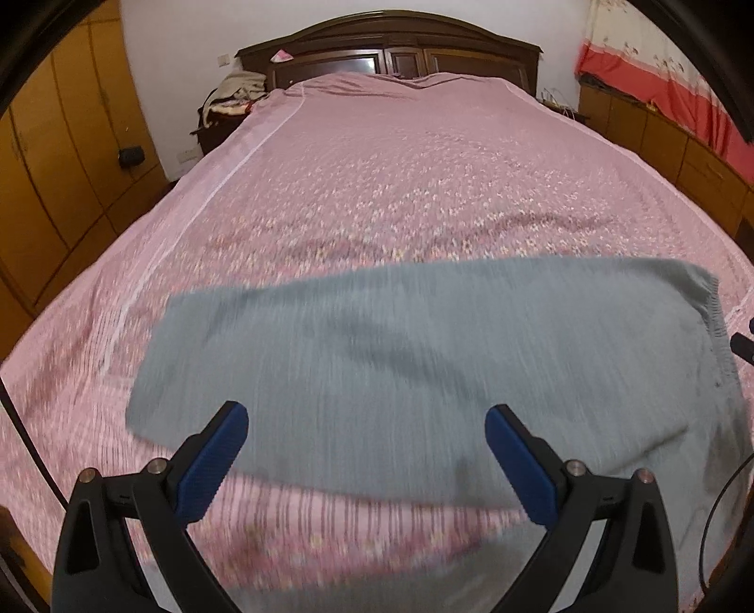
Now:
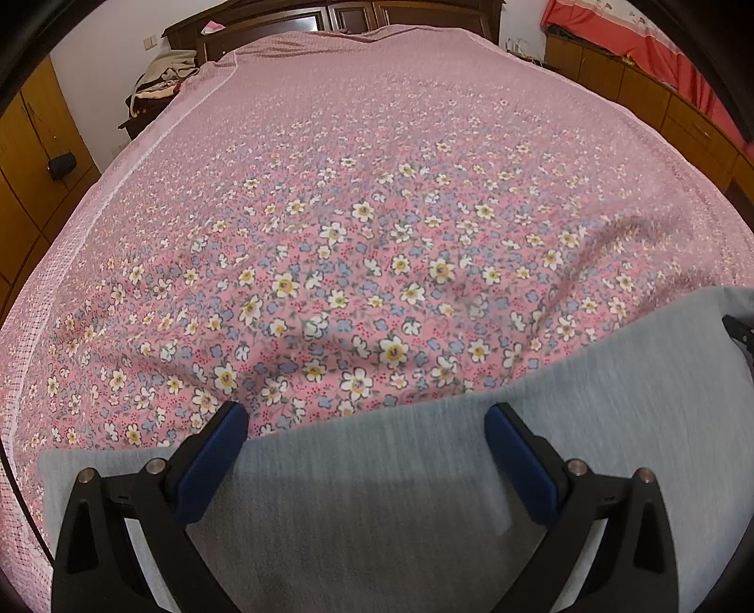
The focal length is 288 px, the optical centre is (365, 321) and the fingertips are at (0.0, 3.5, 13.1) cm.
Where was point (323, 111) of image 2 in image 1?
[379, 154]
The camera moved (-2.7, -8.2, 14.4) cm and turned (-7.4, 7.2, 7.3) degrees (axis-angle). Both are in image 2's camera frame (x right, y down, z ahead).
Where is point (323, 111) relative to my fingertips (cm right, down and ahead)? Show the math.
Same point in image 1: (379, 154)
Lens distortion: too large to triangulate
Estimated depth: about 22.9 cm
Right of the camera: about -4.2 cm
Down from the camera: about -21.0 cm
Offset = (right, down, depth) - fingertips = (-4.2, -21.0, 22.9) - (0.0, 3.5, 13.1) = (-4.2, -24.5, 9.8) cm
Between the fingers? no
